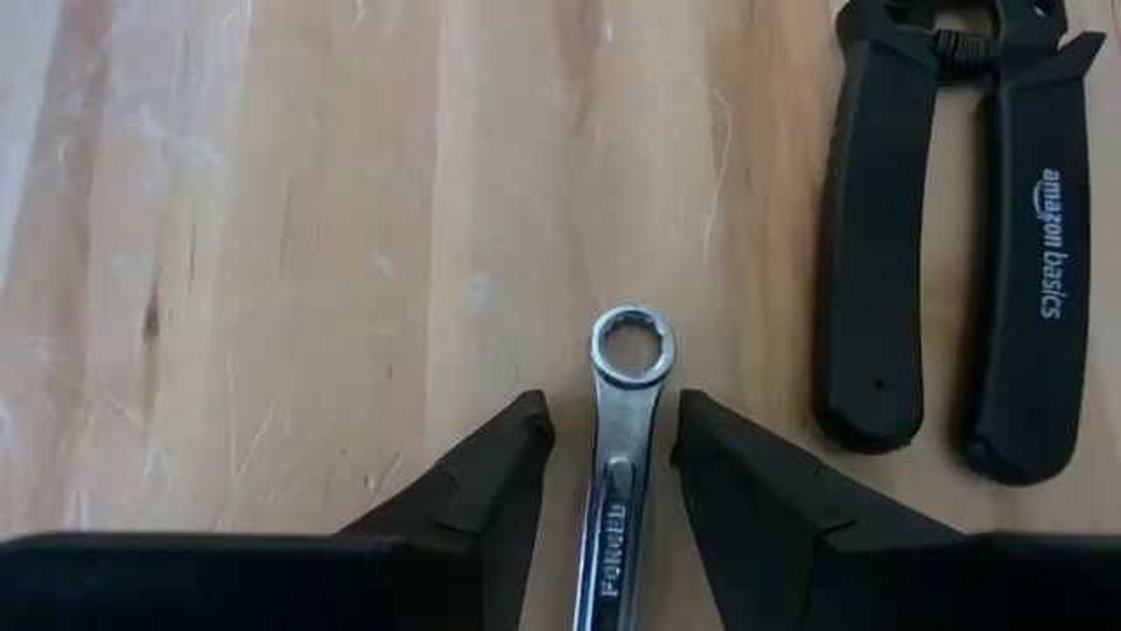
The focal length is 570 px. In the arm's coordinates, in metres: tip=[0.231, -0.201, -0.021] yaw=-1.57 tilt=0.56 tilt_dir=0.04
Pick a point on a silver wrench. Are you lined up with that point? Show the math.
Silver wrench: at (626, 379)
Going straight down, the gripper lands at: (616, 419)
Offset right in the picture ≈ 0.001 m
Offset up in the picture ≈ 0.006 m
Picture right, in the arm's axes = (cos(yaw), sin(yaw)) = (cos(-1.57), sin(-1.57)) = (0.001, -1.000)
Picture up, in the arm's axes = (-sin(yaw), cos(yaw)) = (1.000, 0.001)
Move = offset right · picture right + offset up · picture up = 0.001 · (0.001, -1.000) + 0.006 · (1.000, 0.001) = (0.006, -0.001) m
Goal = tip + move = (0.231, -0.201) + (0.006, -0.001) = (0.237, -0.202) m
Distance to move = √(0.006² + (-0.001)²) = 0.006 m
Lined up (within 0.02 m)? 0.006 < 0.02, so yes
